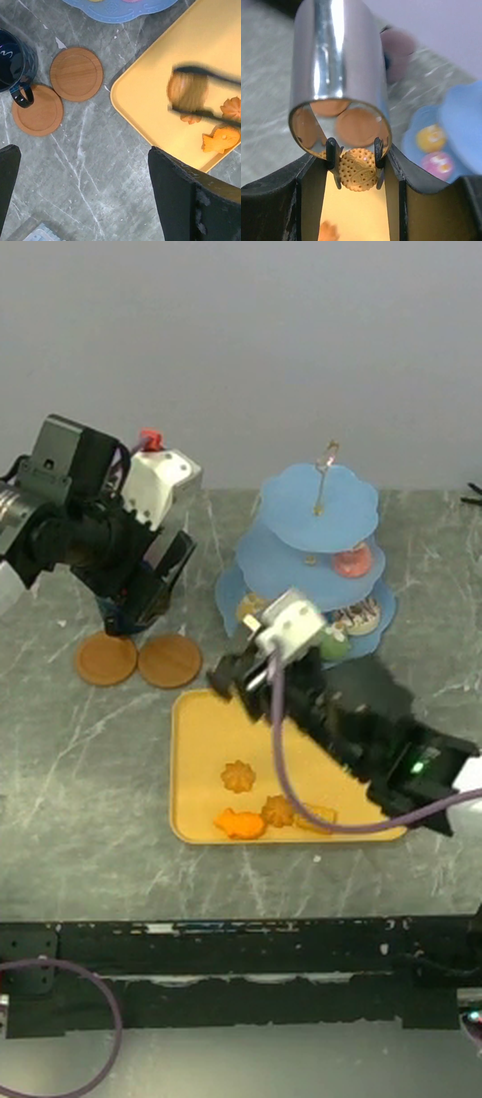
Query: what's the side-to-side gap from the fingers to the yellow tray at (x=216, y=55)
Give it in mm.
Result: 206 mm to the right
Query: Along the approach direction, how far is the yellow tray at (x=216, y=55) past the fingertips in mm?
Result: 247 mm
